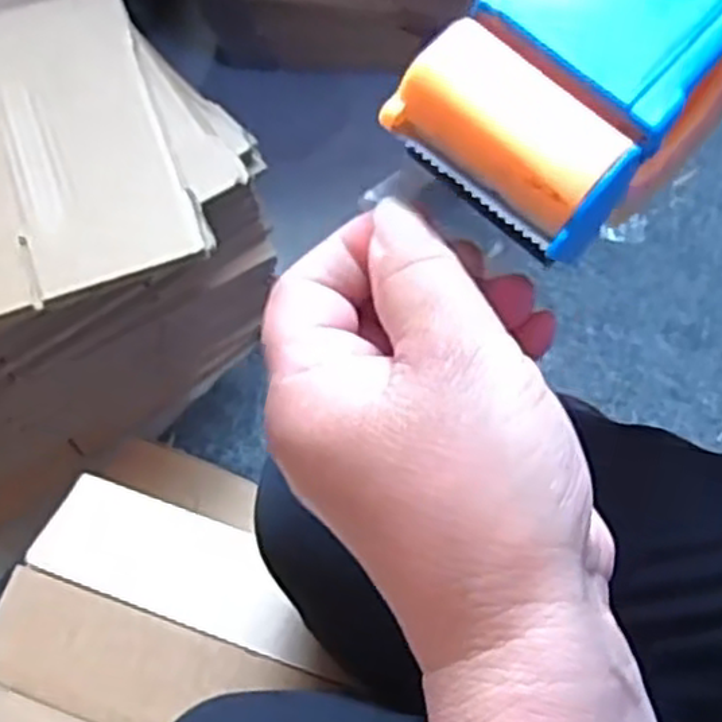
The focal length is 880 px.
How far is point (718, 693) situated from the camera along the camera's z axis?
0.34m

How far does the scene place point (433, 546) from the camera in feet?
0.62

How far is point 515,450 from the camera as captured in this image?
0.634 ft

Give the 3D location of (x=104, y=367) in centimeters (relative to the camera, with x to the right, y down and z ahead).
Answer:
(-22.0, 1.3, 81.5)

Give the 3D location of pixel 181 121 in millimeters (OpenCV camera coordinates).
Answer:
(-137, -183, 762)

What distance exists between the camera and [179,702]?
0.45m

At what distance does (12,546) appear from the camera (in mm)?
787

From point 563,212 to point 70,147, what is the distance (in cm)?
58.3

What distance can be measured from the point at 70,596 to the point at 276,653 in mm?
120

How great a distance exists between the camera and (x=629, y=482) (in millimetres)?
363

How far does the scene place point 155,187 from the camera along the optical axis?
71.6 centimetres

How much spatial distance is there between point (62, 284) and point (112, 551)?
0.778 feet

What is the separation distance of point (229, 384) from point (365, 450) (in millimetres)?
665

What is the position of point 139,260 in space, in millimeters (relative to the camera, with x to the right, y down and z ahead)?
(-155, -66, 679)

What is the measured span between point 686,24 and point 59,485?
2.293 ft

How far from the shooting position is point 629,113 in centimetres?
23.1

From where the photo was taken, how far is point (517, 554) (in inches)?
7.30
